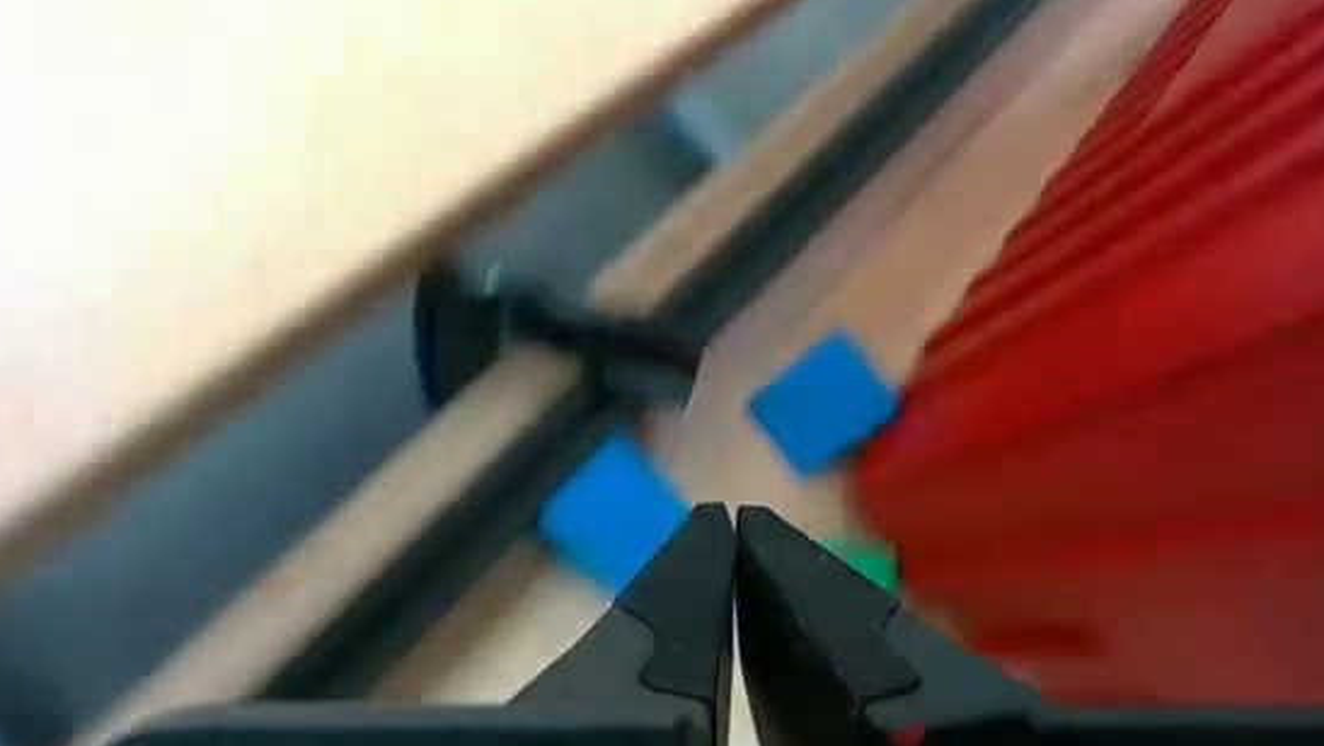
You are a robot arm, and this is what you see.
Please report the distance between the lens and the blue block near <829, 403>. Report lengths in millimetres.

247mm

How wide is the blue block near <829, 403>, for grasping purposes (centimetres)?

4cm

